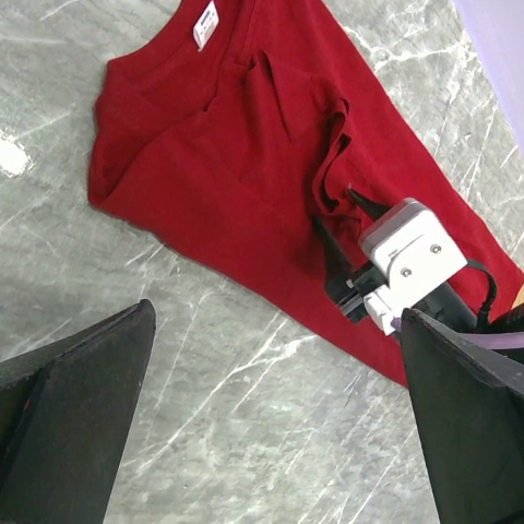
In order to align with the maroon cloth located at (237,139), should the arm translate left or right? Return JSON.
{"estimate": "left"}

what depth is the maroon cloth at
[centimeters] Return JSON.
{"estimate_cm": 32.8}

